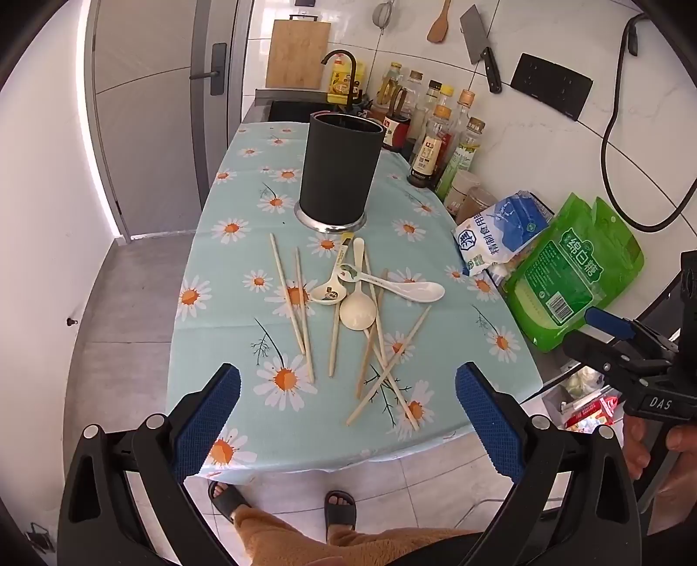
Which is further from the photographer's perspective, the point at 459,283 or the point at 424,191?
the point at 424,191

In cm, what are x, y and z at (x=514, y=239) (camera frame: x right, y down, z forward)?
(26.2, -8.3, 36.8)

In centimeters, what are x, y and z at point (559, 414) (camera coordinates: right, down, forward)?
(129.0, 76.1, 114.9)

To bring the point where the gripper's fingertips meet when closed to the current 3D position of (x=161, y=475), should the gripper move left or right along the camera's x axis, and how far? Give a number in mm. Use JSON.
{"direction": "left", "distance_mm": 47}

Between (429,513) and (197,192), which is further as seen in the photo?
(197,192)

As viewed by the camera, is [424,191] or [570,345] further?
[424,191]

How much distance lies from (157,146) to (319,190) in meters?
1.340

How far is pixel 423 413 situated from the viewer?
25.5 centimetres

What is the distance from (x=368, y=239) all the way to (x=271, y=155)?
13.64 inches

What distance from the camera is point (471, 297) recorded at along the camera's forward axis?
379 mm

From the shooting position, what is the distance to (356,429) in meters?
0.234

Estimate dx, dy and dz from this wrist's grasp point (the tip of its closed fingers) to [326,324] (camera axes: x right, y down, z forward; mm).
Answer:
(-26, 3, 174)

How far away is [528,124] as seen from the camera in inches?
13.40

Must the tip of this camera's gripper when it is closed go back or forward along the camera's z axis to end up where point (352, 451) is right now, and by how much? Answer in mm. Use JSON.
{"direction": "forward", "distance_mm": 89}

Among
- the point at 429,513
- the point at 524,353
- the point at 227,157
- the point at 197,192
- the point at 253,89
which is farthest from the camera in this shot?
the point at 197,192

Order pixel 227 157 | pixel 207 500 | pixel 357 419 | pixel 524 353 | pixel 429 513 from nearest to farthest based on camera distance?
pixel 357 419 → pixel 524 353 → pixel 227 157 → pixel 207 500 → pixel 429 513

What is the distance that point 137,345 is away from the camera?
102.1 centimetres

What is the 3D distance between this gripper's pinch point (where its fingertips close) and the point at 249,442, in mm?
156

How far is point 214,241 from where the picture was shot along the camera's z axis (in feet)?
1.143

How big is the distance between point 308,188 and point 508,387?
1.290ft

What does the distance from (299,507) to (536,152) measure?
1.290 meters

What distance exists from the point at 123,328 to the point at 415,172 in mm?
1506

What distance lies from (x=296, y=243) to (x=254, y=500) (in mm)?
1011

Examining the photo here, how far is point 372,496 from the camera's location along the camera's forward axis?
0.870m

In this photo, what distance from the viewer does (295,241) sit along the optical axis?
380 millimetres

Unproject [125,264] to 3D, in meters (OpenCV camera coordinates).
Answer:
(-1.450, -0.175, 1.278)

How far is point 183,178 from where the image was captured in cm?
121.8
